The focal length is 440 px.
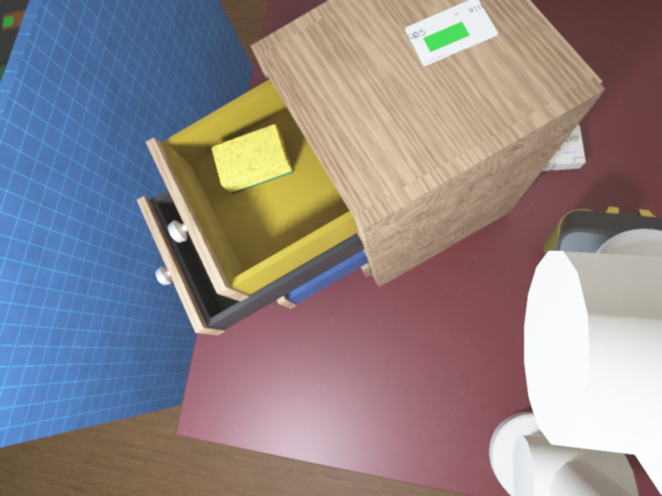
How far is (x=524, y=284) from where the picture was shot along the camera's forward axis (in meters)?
0.79

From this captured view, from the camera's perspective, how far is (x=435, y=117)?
0.46 meters

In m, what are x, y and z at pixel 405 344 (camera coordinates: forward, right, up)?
(0.795, 0.134, -0.174)

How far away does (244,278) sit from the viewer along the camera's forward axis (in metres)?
0.49

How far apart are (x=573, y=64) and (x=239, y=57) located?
1.04 meters

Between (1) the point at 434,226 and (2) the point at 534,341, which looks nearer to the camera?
(2) the point at 534,341

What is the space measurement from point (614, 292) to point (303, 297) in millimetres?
535

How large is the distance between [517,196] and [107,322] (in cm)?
77.8

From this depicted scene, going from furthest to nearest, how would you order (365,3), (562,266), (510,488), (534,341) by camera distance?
(510,488)
(365,3)
(534,341)
(562,266)

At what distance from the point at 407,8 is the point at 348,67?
9.7cm

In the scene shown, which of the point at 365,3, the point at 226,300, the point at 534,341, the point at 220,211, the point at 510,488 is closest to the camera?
the point at 534,341

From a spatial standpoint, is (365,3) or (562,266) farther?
(365,3)

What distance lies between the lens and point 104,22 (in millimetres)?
746

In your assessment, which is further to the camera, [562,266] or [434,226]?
[434,226]

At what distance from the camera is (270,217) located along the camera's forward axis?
0.56 metres

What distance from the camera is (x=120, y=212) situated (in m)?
0.84

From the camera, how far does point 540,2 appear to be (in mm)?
915

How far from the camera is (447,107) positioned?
463 millimetres

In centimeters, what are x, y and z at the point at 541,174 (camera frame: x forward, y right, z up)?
(83.1, 39.8, 14.0)

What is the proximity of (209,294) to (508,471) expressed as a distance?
0.54m

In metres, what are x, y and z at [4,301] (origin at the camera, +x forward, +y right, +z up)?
(0.620, -0.461, -0.075)

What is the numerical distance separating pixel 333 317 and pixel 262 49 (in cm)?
48.5

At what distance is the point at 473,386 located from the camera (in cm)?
76.1
